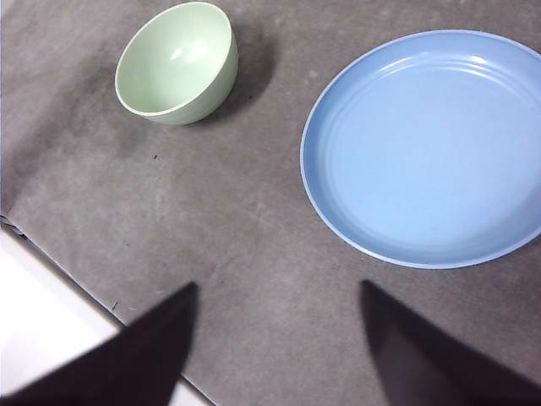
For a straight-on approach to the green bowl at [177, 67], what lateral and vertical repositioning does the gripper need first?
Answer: left by 11.5 cm and up by 5.7 cm
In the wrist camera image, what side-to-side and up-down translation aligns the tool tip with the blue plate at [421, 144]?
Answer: right by 11.8 cm and up by 0.3 cm
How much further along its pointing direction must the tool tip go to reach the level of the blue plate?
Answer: 20.6 cm
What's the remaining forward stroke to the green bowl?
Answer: 36.7 cm
